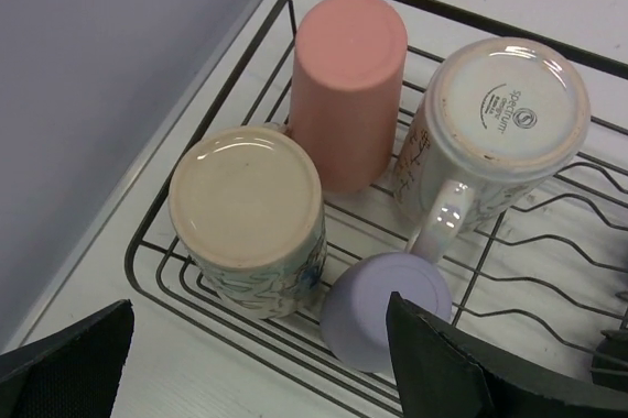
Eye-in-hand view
In comparison with the lavender plastic tumbler at (353, 319), is the cream printed ceramic mug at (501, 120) positioned left or right in the photo?
[A] left [B] right
=> B
Horizontally in the frame, is the pink tumbler at (353, 37) to the right or left of the hand?
[A] right [B] left
=> A
Will the fingertips stop short of the lavender plastic tumbler at (353, 319) if the gripper is pushed forward 78 mm?
[A] Yes [B] No
=> B
Looking at the picture, is the cream printed ceramic mug down or up from the pink tumbler at (353, 37)? Just say which.
[A] down [B] up
=> A
